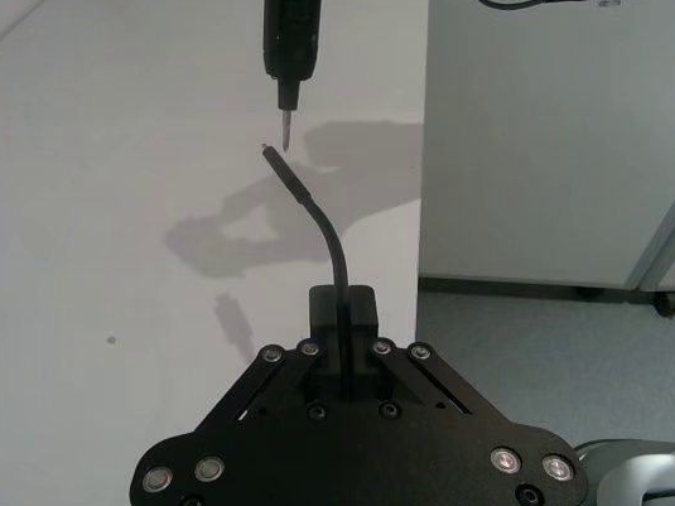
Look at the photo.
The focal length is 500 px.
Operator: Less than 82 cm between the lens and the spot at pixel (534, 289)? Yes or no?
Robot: No.
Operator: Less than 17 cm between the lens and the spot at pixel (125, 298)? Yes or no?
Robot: No.
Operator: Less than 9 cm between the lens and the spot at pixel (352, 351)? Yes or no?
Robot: No.
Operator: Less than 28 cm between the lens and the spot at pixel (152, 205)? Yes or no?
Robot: No.
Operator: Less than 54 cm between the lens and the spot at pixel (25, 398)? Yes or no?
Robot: Yes.
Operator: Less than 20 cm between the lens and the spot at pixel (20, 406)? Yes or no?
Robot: No.
